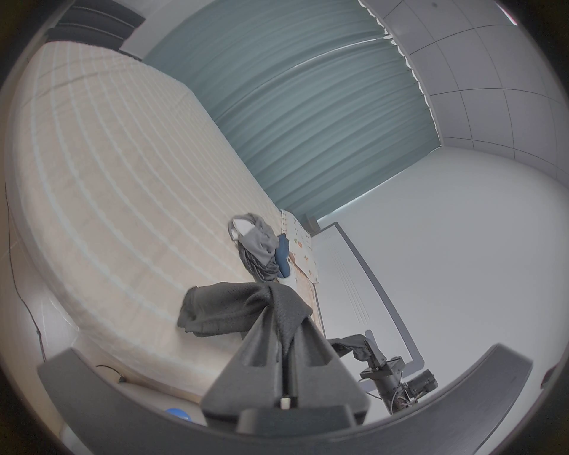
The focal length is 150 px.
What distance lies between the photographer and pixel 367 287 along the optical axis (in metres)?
0.863

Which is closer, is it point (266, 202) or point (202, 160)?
point (202, 160)

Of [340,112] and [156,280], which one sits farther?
[340,112]

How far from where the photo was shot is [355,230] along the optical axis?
1.374m

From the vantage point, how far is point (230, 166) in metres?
0.975

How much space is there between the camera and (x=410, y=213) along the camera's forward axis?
3.580ft

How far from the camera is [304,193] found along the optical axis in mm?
1826

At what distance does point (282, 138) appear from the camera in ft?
4.999

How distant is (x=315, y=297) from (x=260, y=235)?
0.709 metres

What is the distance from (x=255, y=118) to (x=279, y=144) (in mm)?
391

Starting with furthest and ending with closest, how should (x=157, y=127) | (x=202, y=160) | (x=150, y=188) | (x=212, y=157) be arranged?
(x=212, y=157)
(x=202, y=160)
(x=157, y=127)
(x=150, y=188)

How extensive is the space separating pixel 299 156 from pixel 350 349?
1714mm

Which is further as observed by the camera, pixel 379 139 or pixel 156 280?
pixel 379 139

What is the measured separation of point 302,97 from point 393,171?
4.689 feet

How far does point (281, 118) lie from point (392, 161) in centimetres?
144.9

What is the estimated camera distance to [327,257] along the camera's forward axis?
1288mm

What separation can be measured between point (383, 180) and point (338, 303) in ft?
5.452

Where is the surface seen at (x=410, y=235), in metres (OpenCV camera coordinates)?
(0.940, 0.065, 0.941)

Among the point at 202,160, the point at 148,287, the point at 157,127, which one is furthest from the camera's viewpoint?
the point at 202,160

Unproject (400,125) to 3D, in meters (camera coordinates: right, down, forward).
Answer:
(1.431, -1.253, 1.383)

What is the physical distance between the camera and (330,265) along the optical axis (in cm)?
119.3

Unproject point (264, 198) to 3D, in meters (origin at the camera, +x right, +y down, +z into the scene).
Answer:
(-0.169, -0.253, 1.336)

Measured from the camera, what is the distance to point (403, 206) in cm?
120.8
